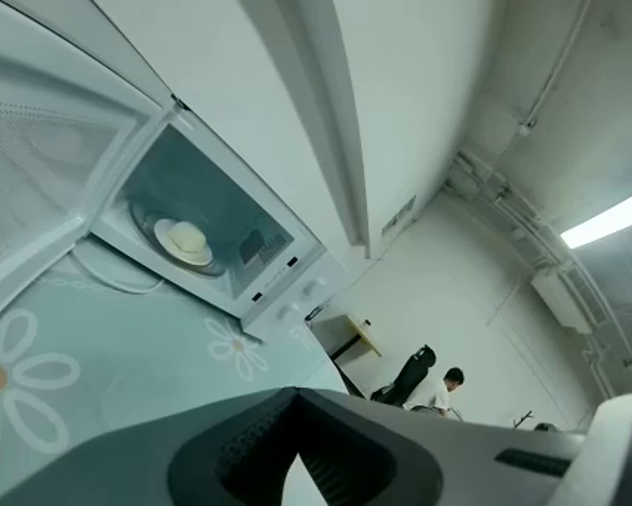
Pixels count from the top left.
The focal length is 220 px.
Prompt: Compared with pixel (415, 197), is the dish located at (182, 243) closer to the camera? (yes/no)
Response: yes

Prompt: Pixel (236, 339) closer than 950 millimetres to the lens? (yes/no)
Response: yes

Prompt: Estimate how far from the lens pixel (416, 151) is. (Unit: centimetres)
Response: 159.0 centimetres

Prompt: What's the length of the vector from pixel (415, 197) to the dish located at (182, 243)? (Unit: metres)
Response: 2.707 metres

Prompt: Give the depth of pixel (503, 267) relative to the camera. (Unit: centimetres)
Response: 283.0 centimetres

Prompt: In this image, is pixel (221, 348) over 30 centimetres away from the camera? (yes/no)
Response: yes

